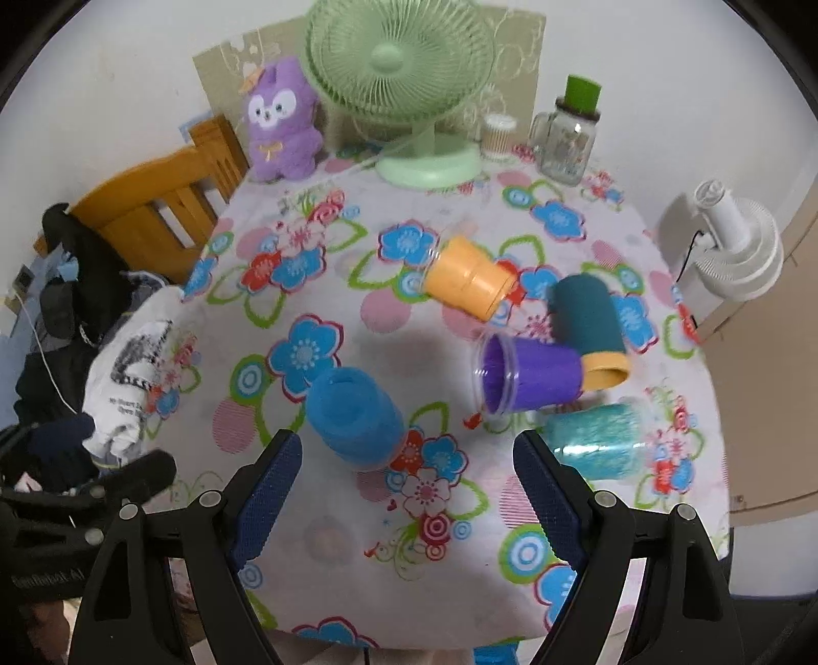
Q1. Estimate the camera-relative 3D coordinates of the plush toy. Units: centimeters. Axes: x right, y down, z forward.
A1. (-19.4, -33.4, 39.7)

